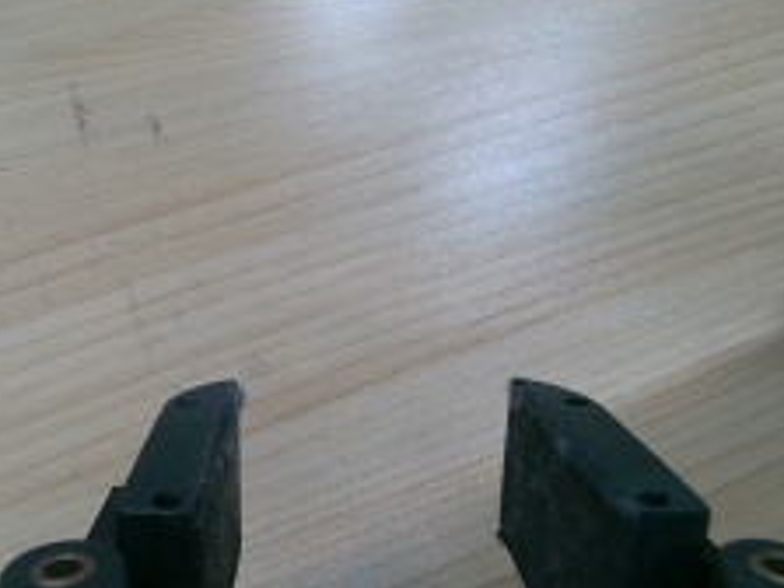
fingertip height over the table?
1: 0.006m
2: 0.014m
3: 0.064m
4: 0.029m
4

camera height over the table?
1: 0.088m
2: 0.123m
2

